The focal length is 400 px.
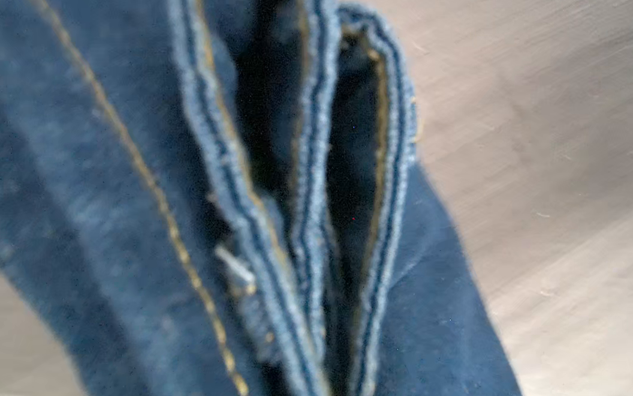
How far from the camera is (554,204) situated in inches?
10.54

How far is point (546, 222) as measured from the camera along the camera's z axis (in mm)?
264

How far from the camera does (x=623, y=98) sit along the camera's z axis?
0.978 feet

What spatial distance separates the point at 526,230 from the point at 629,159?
0.098 meters

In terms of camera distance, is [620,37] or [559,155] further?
[620,37]

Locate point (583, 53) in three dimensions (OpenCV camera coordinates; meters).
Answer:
(0.189, -0.096, 0.299)

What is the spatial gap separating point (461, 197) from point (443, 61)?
85mm

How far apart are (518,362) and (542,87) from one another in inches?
6.69

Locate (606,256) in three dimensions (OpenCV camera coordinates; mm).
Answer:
(186, 36, 269)

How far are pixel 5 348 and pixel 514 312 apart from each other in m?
0.274

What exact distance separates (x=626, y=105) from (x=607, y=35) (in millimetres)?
52

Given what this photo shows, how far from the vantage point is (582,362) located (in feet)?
0.823

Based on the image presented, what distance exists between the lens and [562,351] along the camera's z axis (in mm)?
249

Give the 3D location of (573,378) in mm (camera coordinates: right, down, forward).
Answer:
(152, 101, 248)

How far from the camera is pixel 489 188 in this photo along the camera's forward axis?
260 mm

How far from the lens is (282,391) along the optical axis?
6.9 cm

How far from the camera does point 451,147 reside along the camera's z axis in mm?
260

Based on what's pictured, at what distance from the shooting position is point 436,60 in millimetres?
270

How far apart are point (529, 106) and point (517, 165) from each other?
42 millimetres

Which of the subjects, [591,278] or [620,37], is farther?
[620,37]
